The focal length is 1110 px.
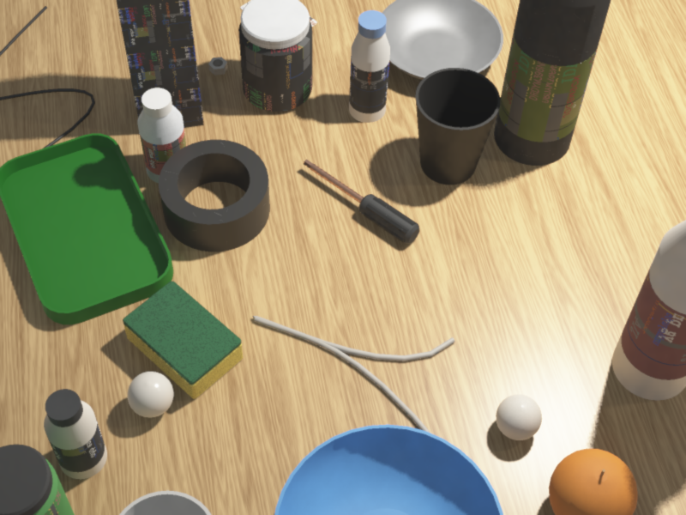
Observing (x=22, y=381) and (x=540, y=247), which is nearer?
(x=22, y=381)

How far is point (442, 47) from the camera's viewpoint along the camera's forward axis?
134.5 cm

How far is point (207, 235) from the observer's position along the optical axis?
1.142m

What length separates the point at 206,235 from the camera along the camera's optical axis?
1.142 m

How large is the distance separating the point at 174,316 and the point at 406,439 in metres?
0.258

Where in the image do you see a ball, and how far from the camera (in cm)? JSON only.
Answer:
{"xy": [150, 394], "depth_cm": 102.1}

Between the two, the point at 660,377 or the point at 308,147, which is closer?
the point at 660,377

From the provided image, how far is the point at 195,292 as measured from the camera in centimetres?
113.5

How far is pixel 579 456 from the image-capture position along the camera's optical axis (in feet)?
3.181

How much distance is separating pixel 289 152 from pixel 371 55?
0.145m

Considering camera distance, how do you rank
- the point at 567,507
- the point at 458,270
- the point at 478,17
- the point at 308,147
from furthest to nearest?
the point at 478,17
the point at 308,147
the point at 458,270
the point at 567,507

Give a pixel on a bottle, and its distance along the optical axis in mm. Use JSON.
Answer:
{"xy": [74, 434], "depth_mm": 952}

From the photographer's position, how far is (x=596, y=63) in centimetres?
134.1

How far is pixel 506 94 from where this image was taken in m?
1.197

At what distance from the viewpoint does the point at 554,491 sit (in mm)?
967

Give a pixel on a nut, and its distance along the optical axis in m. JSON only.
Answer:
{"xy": [216, 63], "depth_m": 1.321}

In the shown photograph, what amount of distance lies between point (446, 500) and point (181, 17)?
0.548 meters

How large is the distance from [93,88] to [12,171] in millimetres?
150

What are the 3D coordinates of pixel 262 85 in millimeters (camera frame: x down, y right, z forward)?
(-193, -90, 1244)

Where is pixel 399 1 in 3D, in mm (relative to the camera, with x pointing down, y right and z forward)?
(-312, 68, 1349)
